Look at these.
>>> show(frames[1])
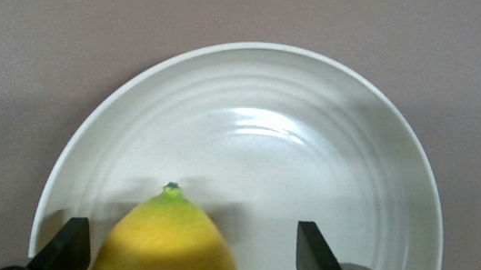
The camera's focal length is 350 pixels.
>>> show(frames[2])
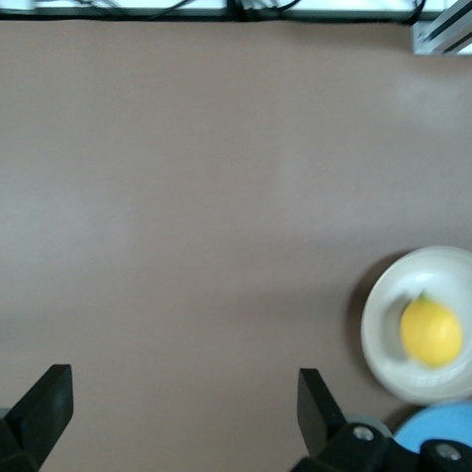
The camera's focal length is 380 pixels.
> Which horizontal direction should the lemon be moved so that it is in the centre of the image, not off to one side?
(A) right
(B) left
B
